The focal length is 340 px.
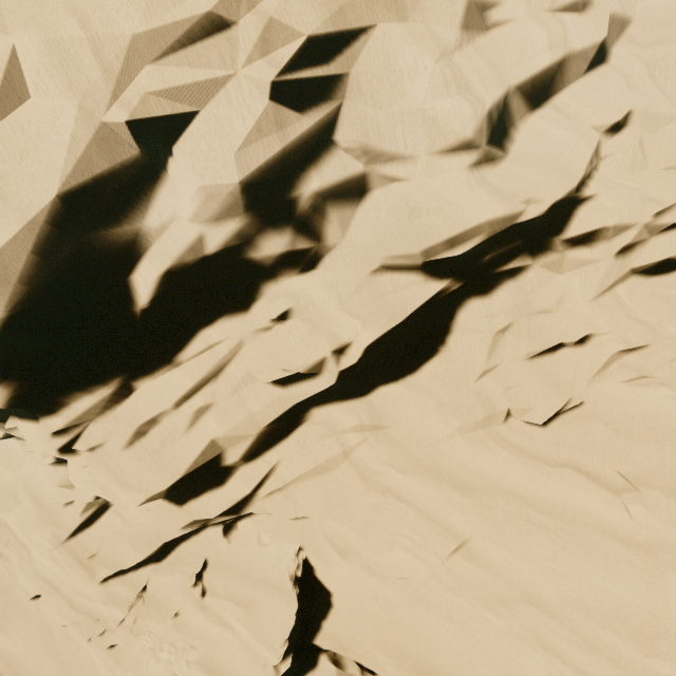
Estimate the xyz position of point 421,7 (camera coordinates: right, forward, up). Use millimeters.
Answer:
(1334, 5371, 5245)

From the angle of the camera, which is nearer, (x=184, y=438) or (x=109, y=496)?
(x=184, y=438)

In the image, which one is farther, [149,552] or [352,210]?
[149,552]

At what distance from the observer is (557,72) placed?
6566mm

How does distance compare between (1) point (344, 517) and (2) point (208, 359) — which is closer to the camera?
(2) point (208, 359)

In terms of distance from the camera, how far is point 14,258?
5.05 meters

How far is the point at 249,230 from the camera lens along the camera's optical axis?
20.1ft

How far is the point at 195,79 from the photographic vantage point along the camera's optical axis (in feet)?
15.5

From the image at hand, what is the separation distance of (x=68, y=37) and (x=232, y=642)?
43.4ft

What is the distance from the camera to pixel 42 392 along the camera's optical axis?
6.98m

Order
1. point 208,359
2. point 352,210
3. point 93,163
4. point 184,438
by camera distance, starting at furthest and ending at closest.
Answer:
1. point 184,438
2. point 208,359
3. point 352,210
4. point 93,163

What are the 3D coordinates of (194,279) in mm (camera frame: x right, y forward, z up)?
(-2799, 6609, 1146)

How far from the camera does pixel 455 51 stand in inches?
222

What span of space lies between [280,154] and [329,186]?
3.22 ft

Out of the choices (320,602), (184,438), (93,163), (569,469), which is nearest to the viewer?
(93,163)

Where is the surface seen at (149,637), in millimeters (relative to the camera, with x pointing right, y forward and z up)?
(-5800, 10398, -9212)

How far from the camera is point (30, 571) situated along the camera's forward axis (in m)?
11.4

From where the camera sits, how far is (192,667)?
9336 millimetres

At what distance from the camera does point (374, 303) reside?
6938mm

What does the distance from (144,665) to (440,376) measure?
38.8 feet

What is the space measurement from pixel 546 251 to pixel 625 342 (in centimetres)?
304

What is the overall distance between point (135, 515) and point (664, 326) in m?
15.4

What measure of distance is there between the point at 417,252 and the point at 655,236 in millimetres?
5680
